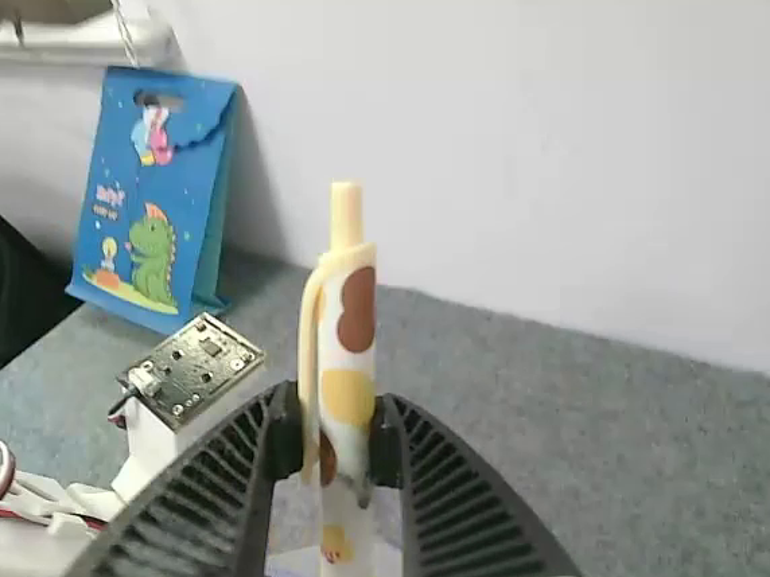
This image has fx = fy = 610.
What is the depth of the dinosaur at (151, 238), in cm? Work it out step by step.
Real span: about 10.6 cm
Opposite edges: (151, 203), (153, 300)
Apparent span = sqrt((153 - 151)^2 + (300 - 203)^2) = 97 px
Depth = focal length * real span / apparent span = 610 * 10.6 / 97 = 66.7 cm
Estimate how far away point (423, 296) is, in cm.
65.4
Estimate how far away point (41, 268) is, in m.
0.949
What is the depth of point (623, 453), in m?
0.474
